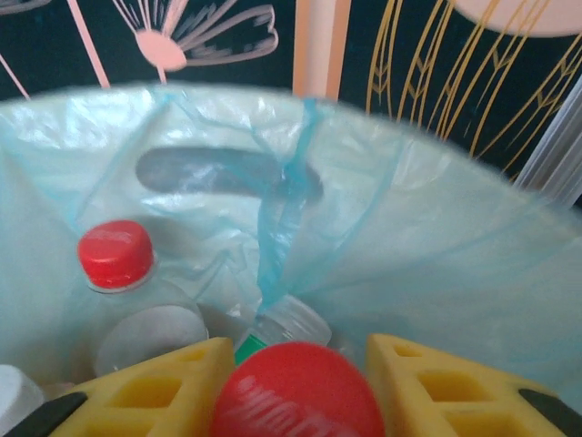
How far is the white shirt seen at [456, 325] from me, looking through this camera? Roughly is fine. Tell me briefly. This photo doesn't show any white shirt.
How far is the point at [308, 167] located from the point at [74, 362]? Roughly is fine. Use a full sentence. The point at [74, 362] lies at a distance from the point at [308, 167] of about 156mm.
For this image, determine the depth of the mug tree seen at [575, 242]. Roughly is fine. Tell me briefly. No mug tree in view, so I can't say.
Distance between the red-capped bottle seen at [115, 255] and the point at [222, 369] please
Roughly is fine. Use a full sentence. Measured in 3D, the distance from the red-capped bottle seen at [115, 255] to the point at [222, 369] is 93mm.
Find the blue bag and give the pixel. [408, 237]
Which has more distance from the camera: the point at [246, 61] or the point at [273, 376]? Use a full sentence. Between the point at [246, 61] and the point at [273, 376], the one that lies farther from the camera is the point at [246, 61].
